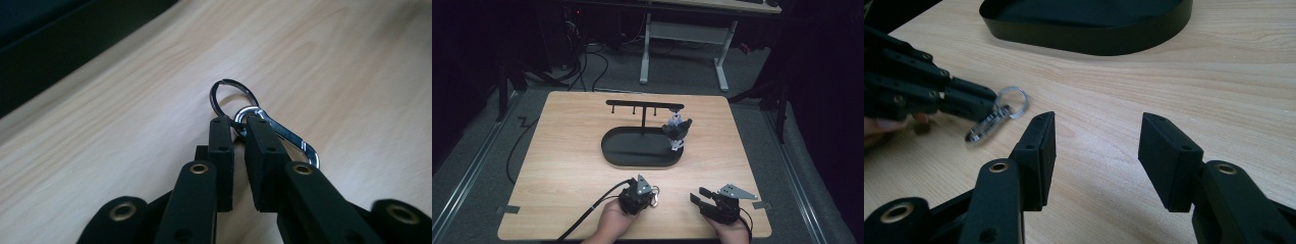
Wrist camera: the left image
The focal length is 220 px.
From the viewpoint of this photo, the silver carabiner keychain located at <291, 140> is 10.1 centimetres away.
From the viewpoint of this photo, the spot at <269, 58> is 14.0 centimetres away.
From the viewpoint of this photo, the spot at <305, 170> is 6.2 centimetres away.
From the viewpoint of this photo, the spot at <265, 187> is 6.8 centimetres away.
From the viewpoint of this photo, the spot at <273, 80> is 13.2 centimetres away.
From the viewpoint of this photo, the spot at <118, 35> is 14.0 centimetres away.
